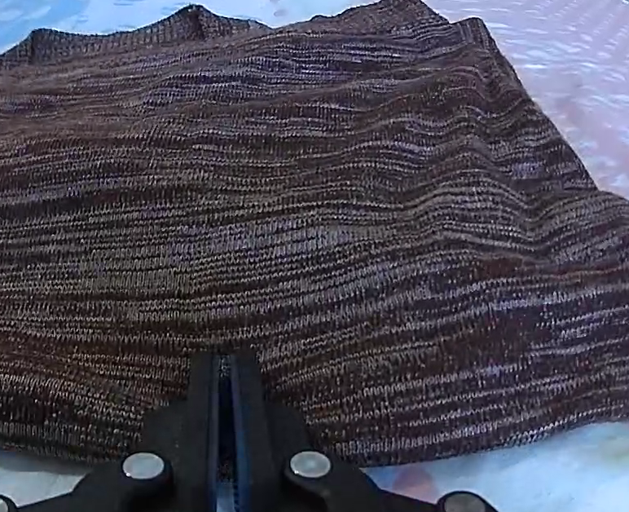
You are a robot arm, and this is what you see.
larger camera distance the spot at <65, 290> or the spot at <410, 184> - the spot at <410, 184>
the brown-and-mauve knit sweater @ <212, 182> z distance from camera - 156 mm
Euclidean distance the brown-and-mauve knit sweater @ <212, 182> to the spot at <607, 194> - 137 mm
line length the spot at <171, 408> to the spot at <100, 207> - 81 mm
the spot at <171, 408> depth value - 91 mm
